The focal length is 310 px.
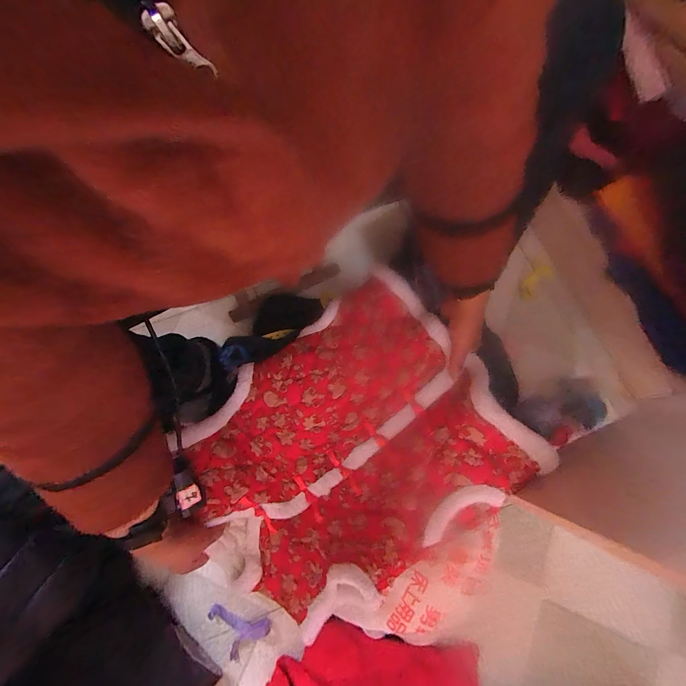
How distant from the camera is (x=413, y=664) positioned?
1.622 feet

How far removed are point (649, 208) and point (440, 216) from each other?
1.494ft

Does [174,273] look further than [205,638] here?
No

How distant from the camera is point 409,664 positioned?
49.5 centimetres

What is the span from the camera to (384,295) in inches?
22.17

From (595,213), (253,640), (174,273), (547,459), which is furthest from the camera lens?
(595,213)

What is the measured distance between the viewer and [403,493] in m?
0.471

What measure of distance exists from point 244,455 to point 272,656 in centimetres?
34.4

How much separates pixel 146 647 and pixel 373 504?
428mm

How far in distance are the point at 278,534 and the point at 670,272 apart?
773 mm

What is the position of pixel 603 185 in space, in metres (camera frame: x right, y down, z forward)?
(0.472, -0.286, 0.571)

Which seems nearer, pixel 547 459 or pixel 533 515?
pixel 547 459

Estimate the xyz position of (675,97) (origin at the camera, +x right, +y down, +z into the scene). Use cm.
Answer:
(47.7, -35.2, 45.2)

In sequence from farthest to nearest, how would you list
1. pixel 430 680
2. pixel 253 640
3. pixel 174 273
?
pixel 253 640 > pixel 430 680 > pixel 174 273

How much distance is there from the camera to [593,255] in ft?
2.005

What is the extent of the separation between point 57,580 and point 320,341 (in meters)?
0.478

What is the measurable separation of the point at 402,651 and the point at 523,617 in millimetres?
227

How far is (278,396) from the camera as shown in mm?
528

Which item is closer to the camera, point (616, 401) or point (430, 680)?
point (430, 680)

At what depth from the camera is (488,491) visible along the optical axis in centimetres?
43.9

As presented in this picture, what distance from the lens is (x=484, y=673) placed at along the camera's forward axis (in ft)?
1.712

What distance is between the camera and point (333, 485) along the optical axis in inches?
20.72

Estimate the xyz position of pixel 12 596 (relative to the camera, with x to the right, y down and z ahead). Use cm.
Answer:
(-39.0, 30.0, 37.2)
